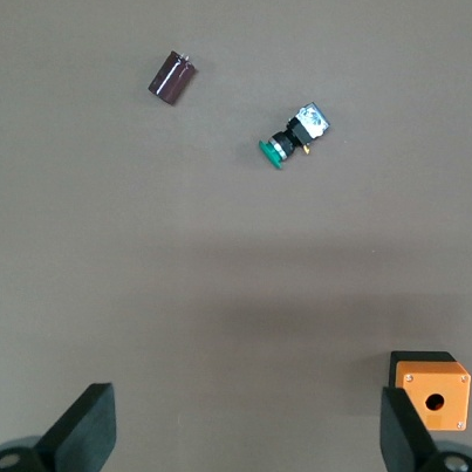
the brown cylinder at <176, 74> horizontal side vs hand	left
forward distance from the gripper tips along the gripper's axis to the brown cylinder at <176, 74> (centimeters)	36.3
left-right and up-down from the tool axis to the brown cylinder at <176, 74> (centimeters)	left by 10.3; up by 19.3
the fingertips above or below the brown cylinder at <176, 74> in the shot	below
